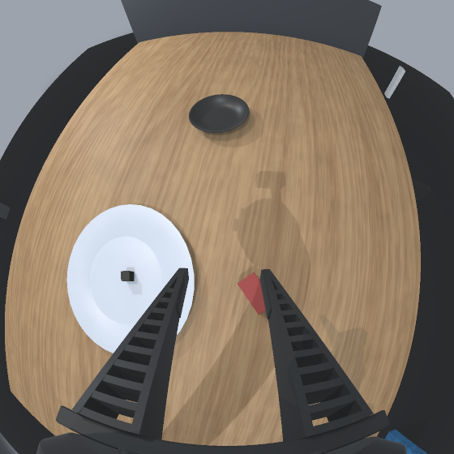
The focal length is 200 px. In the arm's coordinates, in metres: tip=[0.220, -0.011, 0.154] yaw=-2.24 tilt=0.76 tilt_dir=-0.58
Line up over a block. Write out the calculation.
Block: at (253, 292)
Spot straight below the gripper: (236, 282)
Offset right in the picture ≈ 0.024 m
Offset up in the picture ≈ -0.014 m
Picture right, in the arm's axes = (cos(yaw), sin(yaw)) = (cos(-2.24), sin(-2.24)) = (-0.620, -0.784)
Picture up, in the arm's axes = (-sin(yaw), cos(yaw)) = (0.784, -0.620)
Move = offset right × picture right + offset up × picture up = 0.024 × (-0.620, -0.784) + (-0.014) × (0.784, -0.620) = (-0.026, -0.010) m
New position = tip + move = (0.220, -0.011) + (-0.026, -0.010) = (0.194, -0.021) m
Distance to move = √((-0.026)² + (-0.010)²) = 0.028 m
Lined up already (within 0.02 m)? 0.028 ≥ 0.02, so no
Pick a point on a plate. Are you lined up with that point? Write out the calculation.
Plate: at (117, 250)
Spot straight below the gripper: (236, 282)
Offset right in the picture ≈ -0.211 m
Offset up in the picture ≈ 0.045 m
Picture right, in the arm's axes = (cos(yaw), sin(yaw)) = (cos(-2.24), sin(-2.24)) = (-0.620, -0.784)
Picture up, in the arm's axes = (-sin(yaw), cos(yaw)) = (0.784, -0.620)
Move = offset right × picture right + offset up × picture up = -0.211 × (-0.620, -0.784) + 0.045 × (0.784, -0.620) = (0.166, 0.138) m
New position = tip + move = (0.220, -0.011) + (0.166, 0.138) = (0.386, 0.127) m
Distance to move = √(0.166² + 0.138²) = 0.216 m
Lined up (within 0.02 m)? 0.216 ≥ 0.02, so no
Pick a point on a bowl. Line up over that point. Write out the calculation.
Bowl: at (219, 113)
Spot straight below the gripper: (236, 282)
Offset right in the picture ≈ -0.036 m
Offset up in the picture ≈ 0.349 m
Picture right, in the arm's axes = (cos(yaw), sin(yaw)) = (cos(-2.24), sin(-2.24)) = (-0.620, -0.784)
Picture up, in the arm's axes = (-sin(yaw), cos(yaw)) = (0.784, -0.620)
Move = offset right × picture right + offset up × picture up = -0.036 × (-0.620, -0.784) + 0.349 × (0.784, -0.620) = (0.296, -0.188) m
New position = tip + move = (0.220, -0.011) + (0.296, -0.188) = (0.516, -0.199) m
Distance to move = √(0.296² + (-0.188)²) = 0.351 m
Lined up already (within 0.02 m)? 0.351 ≥ 0.02, so no
